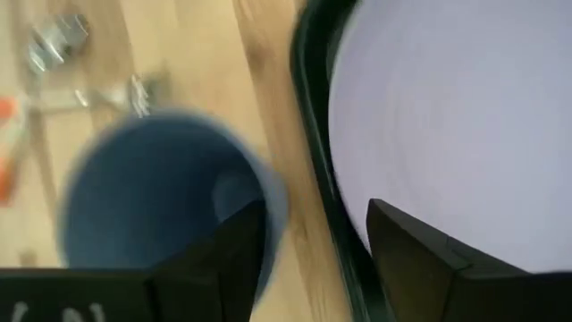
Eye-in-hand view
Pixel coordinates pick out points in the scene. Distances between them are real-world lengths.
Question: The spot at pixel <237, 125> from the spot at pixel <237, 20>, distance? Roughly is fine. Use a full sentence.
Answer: The actual distance between the spot at pixel <237, 125> and the spot at pixel <237, 20> is close to 79 millimetres.

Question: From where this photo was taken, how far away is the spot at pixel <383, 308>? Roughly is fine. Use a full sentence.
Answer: The z-distance from the camera to the spot at pixel <383, 308> is 174 millimetres.

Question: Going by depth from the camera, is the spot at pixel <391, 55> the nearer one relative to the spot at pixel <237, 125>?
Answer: Yes

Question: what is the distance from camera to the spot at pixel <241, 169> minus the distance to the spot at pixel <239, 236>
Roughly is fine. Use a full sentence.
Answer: From the camera, the spot at pixel <241, 169> is more distant than the spot at pixel <239, 236> by 113 millimetres.

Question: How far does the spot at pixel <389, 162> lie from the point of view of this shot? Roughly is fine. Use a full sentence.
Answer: From where the picture was taken, the spot at pixel <389, 162> is about 173 millimetres away.

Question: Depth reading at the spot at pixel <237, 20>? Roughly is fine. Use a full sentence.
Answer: In this image, the depth of the spot at pixel <237, 20> is roughly 213 millimetres.

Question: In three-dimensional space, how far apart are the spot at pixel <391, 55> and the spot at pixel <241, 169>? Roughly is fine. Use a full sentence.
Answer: The distance of the spot at pixel <391, 55> from the spot at pixel <241, 169> is about 118 millimetres.

